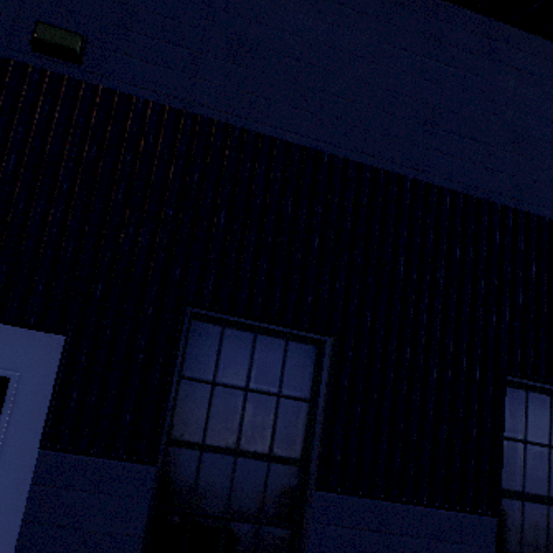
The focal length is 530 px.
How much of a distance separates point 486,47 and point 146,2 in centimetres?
416

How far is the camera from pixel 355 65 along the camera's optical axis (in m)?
6.37

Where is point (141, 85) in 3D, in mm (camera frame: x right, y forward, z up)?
(-1385, 5481, 1896)

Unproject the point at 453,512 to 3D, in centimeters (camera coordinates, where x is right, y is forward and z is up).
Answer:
(176, 518, -238)

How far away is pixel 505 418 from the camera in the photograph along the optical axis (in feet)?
19.2

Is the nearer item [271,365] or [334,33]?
[271,365]

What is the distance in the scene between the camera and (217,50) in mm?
5864

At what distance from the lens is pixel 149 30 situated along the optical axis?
5686 mm

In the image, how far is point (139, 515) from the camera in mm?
4310

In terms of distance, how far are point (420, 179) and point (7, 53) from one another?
4431 mm

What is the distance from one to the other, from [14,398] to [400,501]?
3.70 metres

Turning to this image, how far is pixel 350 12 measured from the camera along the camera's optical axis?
21.5 feet

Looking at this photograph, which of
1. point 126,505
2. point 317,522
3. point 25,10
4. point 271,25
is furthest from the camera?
point 271,25

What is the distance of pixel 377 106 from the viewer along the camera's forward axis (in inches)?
248

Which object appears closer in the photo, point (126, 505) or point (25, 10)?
point (126, 505)

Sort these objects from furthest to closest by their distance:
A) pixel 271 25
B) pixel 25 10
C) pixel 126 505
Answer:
pixel 271 25 → pixel 25 10 → pixel 126 505

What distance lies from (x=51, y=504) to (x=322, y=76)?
5150 mm

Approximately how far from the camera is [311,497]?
485 cm

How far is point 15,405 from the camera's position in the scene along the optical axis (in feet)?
14.3

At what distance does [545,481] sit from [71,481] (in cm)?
495

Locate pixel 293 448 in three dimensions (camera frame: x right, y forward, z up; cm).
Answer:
(15, 503, -169)

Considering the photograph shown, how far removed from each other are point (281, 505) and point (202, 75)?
14.6 ft
